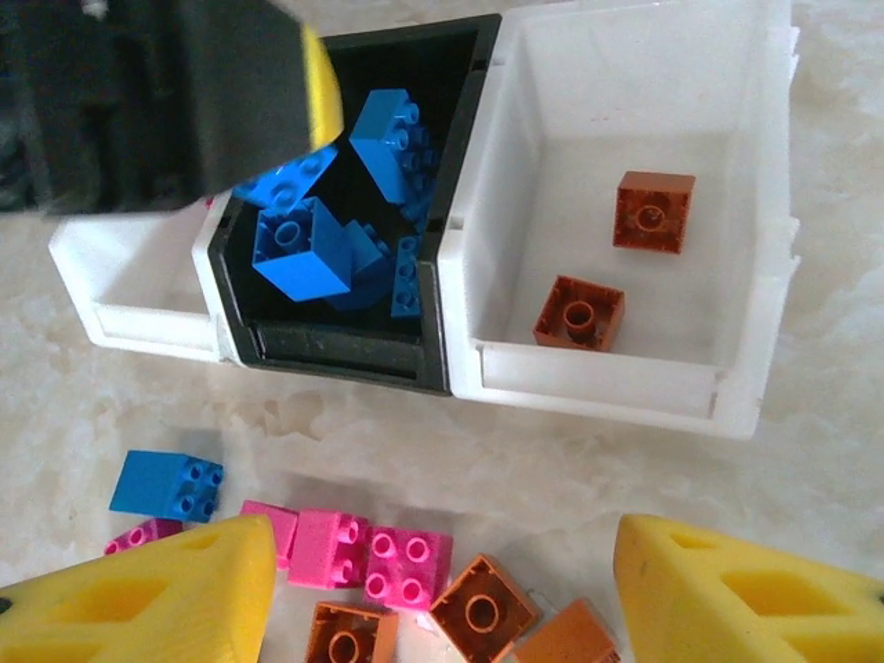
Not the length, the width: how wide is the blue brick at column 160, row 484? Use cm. 3.1 cm
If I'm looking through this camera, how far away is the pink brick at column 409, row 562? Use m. 0.229 m
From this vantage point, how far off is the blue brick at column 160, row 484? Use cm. 27.3 cm
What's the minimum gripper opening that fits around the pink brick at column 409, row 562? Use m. 0.035 m
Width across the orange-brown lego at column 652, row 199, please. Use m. 0.032 m
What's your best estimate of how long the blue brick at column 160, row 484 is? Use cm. 4.9 cm
